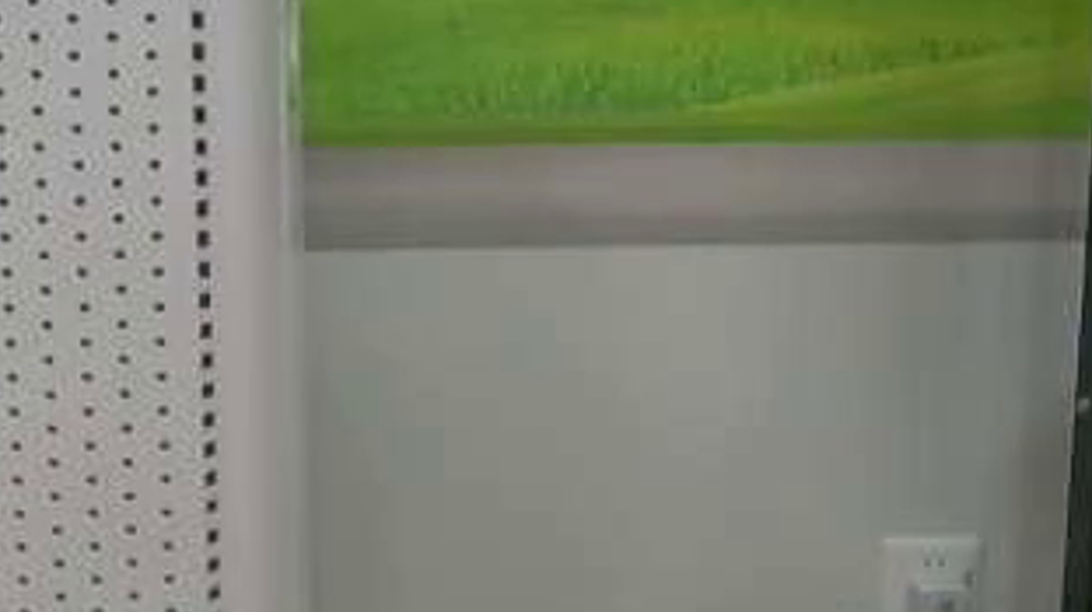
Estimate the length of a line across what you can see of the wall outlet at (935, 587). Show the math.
Physical size ≈ 7.9 cm
Edges: (883, 587), (978, 587)
Size in the image = 978 - 883 = 95 px
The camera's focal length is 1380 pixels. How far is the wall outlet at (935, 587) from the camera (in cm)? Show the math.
Depth = focal length · physical size / size in the image = 1380 · 7.9 / 95 = 114.8 cm
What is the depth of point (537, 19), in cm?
110.7
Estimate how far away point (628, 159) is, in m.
1.126
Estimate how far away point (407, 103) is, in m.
1.115
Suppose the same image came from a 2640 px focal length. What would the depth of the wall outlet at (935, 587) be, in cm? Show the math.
Depth = focal length · physical size / size in the image = 2640 · 7.9 / 95 = 219.5 cm
